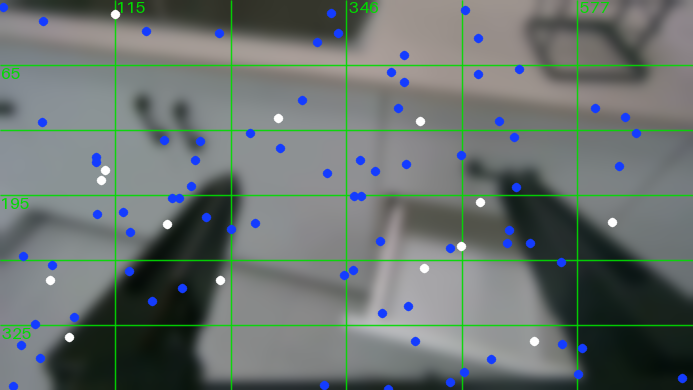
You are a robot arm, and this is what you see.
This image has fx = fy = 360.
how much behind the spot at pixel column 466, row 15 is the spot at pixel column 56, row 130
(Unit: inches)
6.5 inches
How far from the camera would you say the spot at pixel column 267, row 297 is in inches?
42.3 inches
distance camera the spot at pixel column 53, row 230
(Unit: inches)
48.5 inches
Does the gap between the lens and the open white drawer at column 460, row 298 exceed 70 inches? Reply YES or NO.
NO
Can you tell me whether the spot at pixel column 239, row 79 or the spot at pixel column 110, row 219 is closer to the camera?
the spot at pixel column 239, row 79
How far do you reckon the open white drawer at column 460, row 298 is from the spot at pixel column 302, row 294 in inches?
20.1 inches
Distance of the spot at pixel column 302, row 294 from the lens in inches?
42.2 inches
